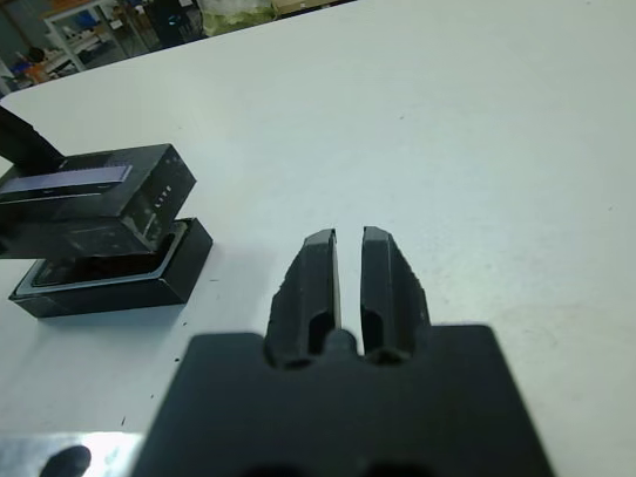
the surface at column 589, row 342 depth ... 0.122 m
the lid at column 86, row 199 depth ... 0.173 m
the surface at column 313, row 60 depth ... 0.429 m
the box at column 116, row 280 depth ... 0.195 m
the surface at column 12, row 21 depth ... 3.798 m
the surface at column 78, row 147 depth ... 0.434 m
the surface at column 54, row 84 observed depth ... 0.719 m
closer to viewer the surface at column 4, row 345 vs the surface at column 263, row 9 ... the surface at column 4, row 345
